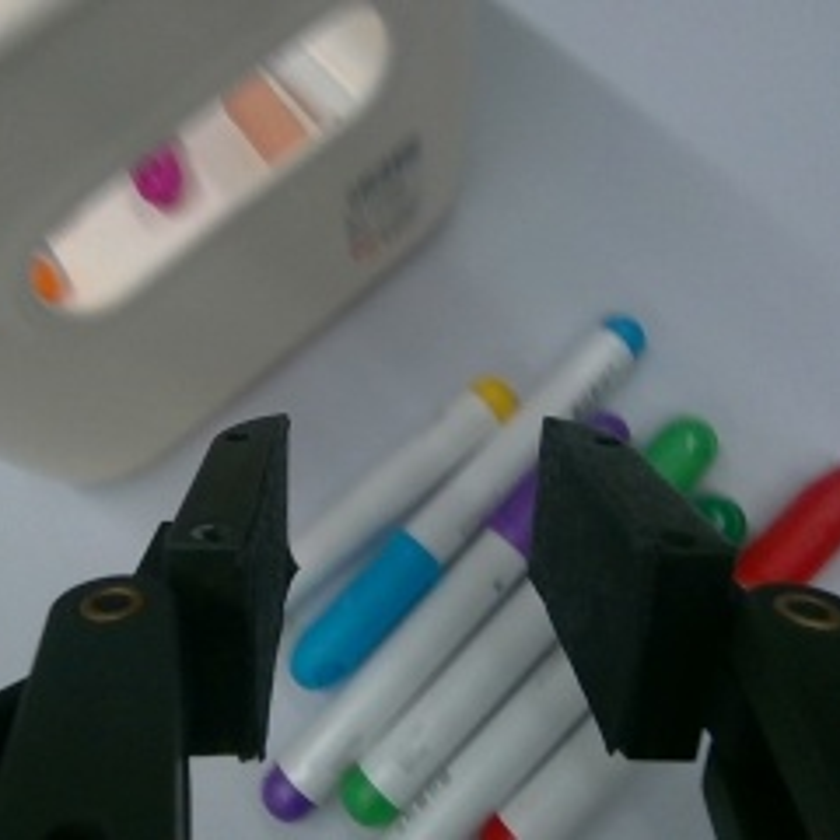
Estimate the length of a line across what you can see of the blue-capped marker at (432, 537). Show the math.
Actual span ≈ 13.7 cm
Edge pixels: (300, 685), (630, 318)
Apparent span = √((630 - 300)² + (685 - 318)²) = 494 px
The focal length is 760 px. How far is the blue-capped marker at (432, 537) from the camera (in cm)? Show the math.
Depth = focal length · actual span / apparent span = 760 · 13.7 / 494 = 21.1 cm
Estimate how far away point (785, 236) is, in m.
0.23
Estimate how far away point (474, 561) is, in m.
0.20
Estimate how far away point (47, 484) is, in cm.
23.5
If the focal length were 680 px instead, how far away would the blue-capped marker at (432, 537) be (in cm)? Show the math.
Depth = focal length · actual span / apparent span = 680 · 13.7 / 494 = 18.9 cm
